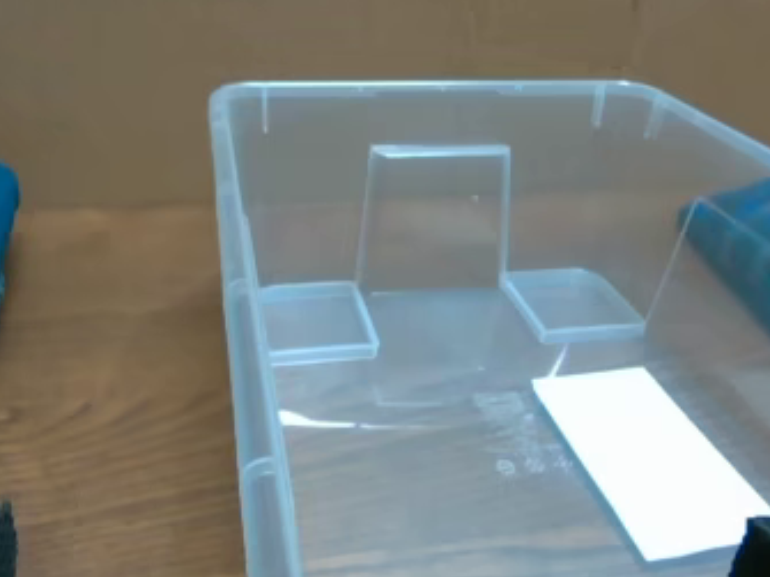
Operator: how far do I still have to push forward to be even with the white label at (676, 493)
[a] 149 centimetres [b] 19 centimetres [c] 75 centimetres [d] 38 centimetres
Robot: [b] 19 centimetres
Operator: Determine the axial distance between the fingertips and the container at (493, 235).
[a] 18 centimetres [b] 26 centimetres [c] 12 centimetres [d] 38 centimetres
Robot: [d] 38 centimetres
Operator: Before grasping the white label at (676, 493), does the gripper need to go left?
[a] No [b] Yes
Robot: [a] No
